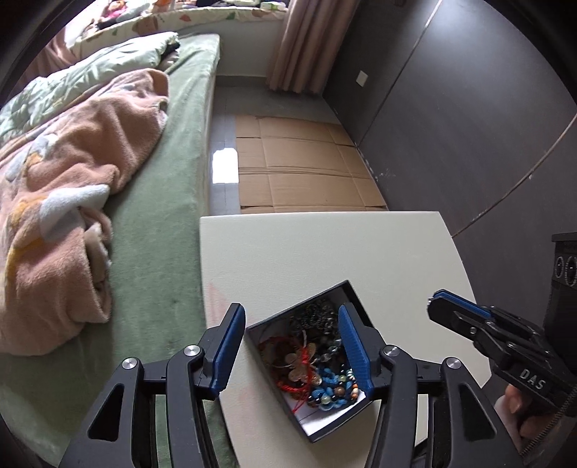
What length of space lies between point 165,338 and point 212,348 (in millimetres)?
152

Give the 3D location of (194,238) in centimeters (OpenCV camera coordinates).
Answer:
(-11.3, -1.4, 24.5)

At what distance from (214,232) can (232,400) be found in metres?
0.186

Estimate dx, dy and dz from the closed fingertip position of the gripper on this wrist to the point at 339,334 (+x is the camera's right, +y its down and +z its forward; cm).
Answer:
(4.8, 4.7, 7.1)

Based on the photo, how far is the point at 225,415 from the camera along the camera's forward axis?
0.540 feet

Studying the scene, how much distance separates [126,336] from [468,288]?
51.5 centimetres

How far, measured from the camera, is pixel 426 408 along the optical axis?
202mm

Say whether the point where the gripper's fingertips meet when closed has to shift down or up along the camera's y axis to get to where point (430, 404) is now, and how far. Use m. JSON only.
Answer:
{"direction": "down", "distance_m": 0.025}

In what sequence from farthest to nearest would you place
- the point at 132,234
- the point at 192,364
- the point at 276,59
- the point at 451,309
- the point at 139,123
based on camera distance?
the point at 276,59 > the point at 139,123 > the point at 132,234 > the point at 451,309 > the point at 192,364

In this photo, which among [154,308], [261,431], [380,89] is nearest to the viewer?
[261,431]

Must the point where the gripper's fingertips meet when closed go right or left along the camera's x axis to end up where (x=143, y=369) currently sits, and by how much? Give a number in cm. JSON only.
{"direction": "left", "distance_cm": 5.7}

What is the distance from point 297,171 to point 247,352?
0.877 meters

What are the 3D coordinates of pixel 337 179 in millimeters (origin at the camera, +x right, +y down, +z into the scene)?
(218, -329, 981)

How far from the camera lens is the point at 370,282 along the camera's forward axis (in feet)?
0.892

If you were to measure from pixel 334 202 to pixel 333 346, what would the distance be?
788 millimetres

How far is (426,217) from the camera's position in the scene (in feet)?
1.172

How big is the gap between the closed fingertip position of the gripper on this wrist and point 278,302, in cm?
10.6

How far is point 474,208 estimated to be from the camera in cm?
54.6

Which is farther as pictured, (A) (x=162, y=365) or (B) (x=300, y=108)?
(B) (x=300, y=108)

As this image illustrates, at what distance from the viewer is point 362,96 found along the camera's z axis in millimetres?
997

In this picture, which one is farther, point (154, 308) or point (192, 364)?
point (154, 308)

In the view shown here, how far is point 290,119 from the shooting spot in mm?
1146

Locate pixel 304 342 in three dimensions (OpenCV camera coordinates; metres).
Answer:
(0.013, 0.082, 0.186)

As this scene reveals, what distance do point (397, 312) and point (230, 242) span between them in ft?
0.757

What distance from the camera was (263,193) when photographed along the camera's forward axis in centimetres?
84.9

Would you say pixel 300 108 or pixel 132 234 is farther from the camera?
pixel 300 108

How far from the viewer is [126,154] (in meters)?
0.232
